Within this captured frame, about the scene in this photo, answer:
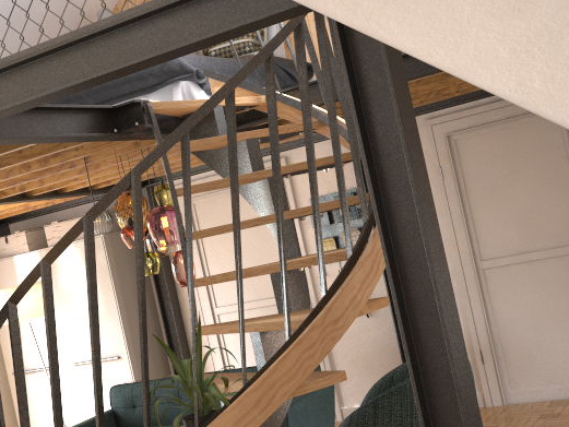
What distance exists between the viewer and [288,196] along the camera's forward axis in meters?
8.30

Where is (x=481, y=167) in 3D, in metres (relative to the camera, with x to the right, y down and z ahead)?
(1.50, -0.35, 7.57)

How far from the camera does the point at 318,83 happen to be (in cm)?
520

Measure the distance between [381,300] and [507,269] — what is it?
3.65 meters

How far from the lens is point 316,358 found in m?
3.79

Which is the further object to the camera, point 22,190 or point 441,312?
point 22,190

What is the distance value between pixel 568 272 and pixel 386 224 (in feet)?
16.0

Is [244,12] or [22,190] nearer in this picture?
[244,12]

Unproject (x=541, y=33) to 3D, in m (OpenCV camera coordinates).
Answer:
(0.21, -0.15, 0.83)

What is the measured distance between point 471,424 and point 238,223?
134 centimetres

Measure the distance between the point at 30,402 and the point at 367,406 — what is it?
17.9 ft

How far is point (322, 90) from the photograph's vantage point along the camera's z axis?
5.18 m

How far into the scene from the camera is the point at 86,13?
864cm

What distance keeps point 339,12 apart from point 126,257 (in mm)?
8029

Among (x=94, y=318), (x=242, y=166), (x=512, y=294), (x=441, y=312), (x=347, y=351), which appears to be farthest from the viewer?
(x=347, y=351)

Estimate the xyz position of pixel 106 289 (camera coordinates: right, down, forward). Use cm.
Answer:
(-160, 69, 858)

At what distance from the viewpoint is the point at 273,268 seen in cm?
443

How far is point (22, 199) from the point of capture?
7329 millimetres

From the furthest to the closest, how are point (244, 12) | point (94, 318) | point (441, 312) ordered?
point (94, 318) > point (244, 12) > point (441, 312)

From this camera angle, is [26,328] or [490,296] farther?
[26,328]

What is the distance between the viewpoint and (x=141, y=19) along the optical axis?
10.4ft

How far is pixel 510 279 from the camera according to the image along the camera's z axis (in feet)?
24.7

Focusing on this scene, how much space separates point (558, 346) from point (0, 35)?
5.08 meters
